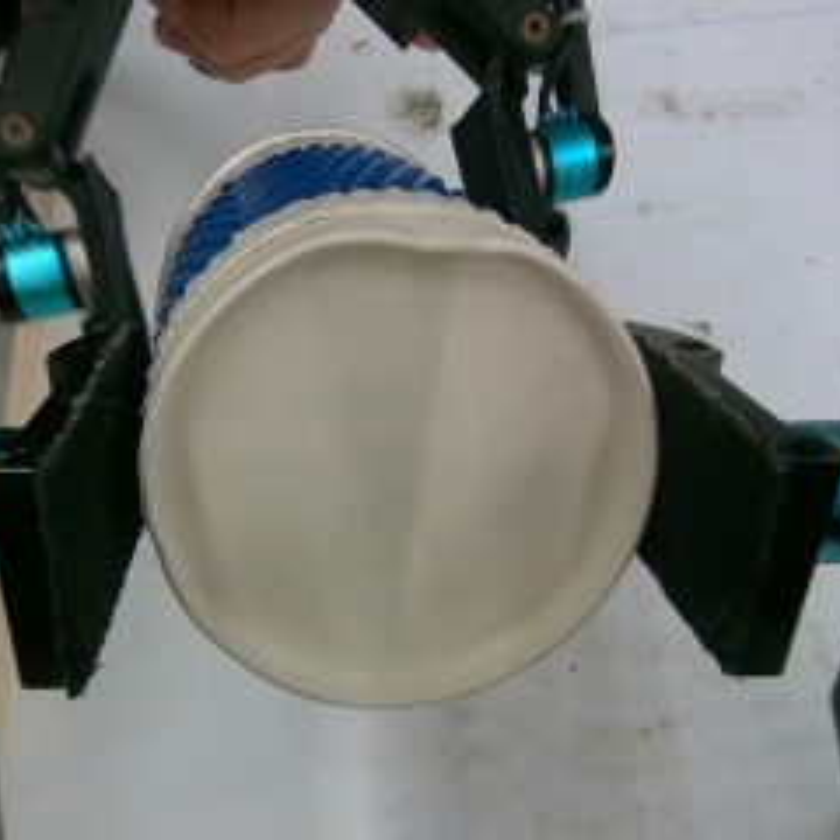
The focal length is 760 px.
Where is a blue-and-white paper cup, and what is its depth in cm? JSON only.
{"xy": [400, 442], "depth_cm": 8.5}
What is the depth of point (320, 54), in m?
0.37
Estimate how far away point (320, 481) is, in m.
0.09
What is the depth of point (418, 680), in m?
0.09
